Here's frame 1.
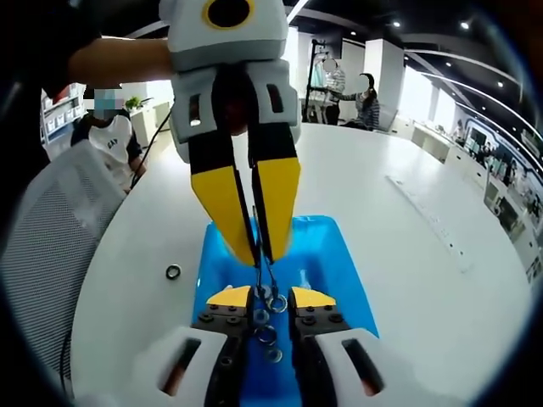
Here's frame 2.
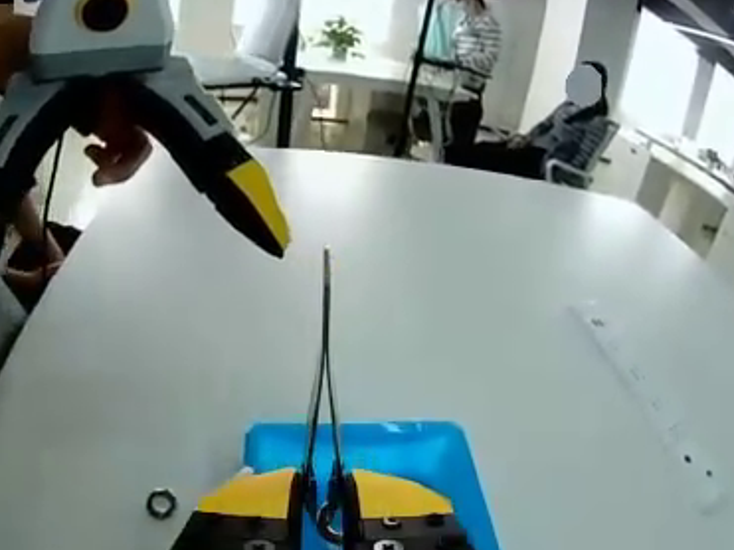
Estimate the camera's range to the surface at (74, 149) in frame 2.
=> 2.539m
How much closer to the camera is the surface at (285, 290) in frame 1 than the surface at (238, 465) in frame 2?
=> 0.070m
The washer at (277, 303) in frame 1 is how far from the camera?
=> 0.150m
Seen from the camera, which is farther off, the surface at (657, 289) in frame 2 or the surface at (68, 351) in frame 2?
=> the surface at (657, 289) in frame 2
